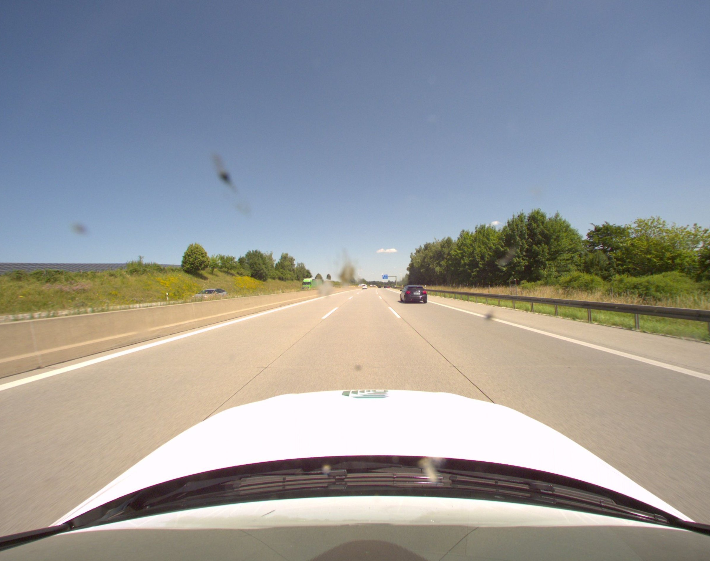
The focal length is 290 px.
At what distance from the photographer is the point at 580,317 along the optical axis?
12355mm

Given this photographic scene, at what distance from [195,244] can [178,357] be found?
63399 mm

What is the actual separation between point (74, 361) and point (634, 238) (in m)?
51.5

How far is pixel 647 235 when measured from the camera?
116ft

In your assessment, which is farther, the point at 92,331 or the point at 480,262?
the point at 480,262

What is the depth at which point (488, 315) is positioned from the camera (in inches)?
529

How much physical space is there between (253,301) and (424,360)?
1273 centimetres

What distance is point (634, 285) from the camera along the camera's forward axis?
17.8 metres

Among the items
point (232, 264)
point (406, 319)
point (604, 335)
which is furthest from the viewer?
point (232, 264)

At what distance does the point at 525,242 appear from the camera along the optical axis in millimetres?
37732

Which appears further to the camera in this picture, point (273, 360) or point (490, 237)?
point (490, 237)

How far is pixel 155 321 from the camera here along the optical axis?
869 cm

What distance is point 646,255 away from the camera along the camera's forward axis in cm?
3378

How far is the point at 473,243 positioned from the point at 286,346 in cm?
4866

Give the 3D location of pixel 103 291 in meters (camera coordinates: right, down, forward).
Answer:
(-29.83, 1.28, 34.66)

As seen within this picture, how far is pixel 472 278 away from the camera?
48060 mm

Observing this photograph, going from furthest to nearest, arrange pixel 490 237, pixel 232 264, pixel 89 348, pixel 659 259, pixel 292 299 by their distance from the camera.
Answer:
pixel 232 264
pixel 490 237
pixel 659 259
pixel 292 299
pixel 89 348

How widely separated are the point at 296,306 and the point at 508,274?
32.5m

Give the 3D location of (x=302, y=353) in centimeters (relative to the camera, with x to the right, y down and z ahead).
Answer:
(-117, 160, 642)

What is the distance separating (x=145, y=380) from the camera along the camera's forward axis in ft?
15.5

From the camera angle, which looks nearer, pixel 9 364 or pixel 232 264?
pixel 9 364

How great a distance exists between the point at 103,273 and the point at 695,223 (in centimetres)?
7955

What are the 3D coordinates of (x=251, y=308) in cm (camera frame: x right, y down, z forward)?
(-563, 151, 1564)
